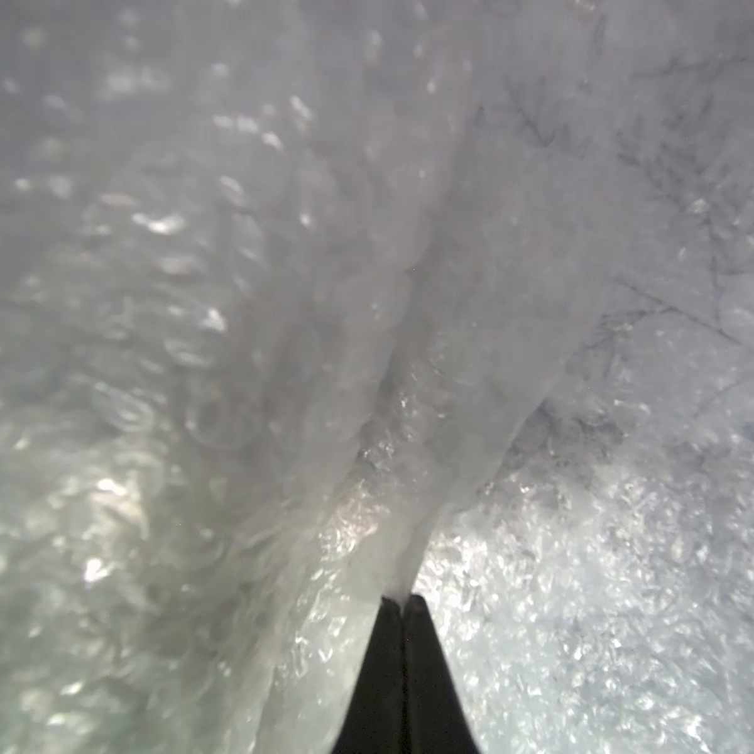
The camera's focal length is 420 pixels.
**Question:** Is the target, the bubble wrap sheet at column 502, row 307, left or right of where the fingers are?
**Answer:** right

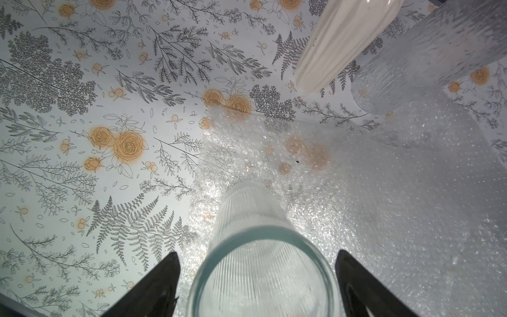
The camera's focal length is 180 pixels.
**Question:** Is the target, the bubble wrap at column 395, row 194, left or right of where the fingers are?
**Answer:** right

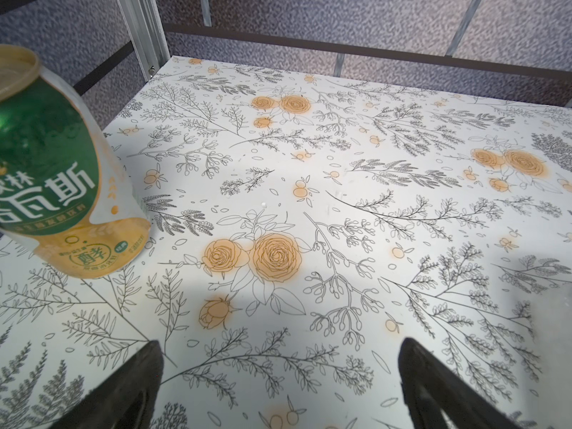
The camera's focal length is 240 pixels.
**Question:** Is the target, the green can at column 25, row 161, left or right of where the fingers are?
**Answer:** left

